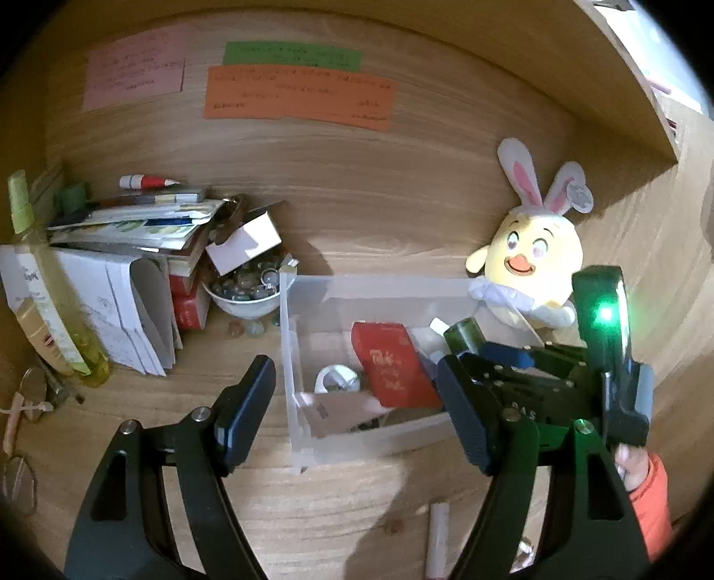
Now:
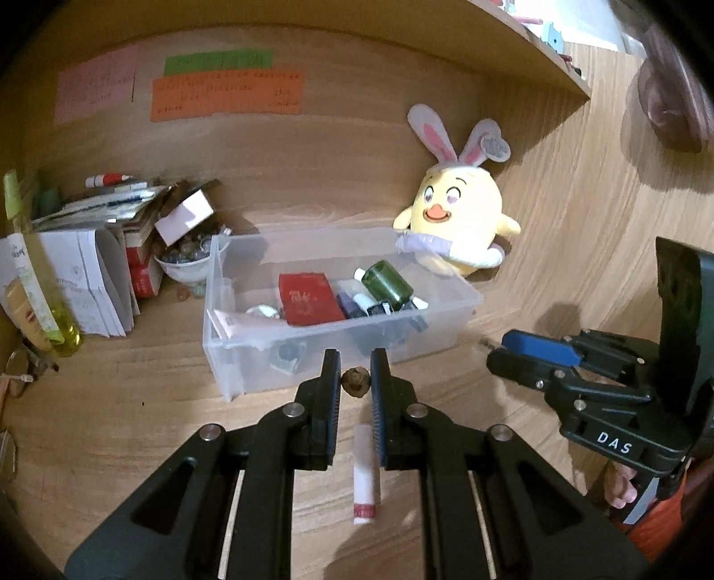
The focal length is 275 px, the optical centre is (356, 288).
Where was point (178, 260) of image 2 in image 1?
[234, 295]
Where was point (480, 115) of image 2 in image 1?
[566, 157]
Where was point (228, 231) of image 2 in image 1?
[294, 262]
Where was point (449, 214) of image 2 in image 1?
[533, 268]
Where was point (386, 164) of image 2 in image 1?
[469, 200]
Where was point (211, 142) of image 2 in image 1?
[279, 152]
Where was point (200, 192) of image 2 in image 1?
[265, 217]
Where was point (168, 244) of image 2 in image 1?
[221, 273]
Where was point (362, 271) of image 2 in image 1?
[441, 323]
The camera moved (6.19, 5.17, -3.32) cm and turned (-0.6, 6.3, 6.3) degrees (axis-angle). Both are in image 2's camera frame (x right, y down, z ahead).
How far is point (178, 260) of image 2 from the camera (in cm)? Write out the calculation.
Same point in image 1: (234, 295)
Lens distortion: too large to triangulate
Depth by eye ≈ 27.1 cm
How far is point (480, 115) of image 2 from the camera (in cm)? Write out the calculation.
Same point in image 1: (566, 157)
Lens distortion: too large to triangulate
Depth by eye ≈ 39.3 cm
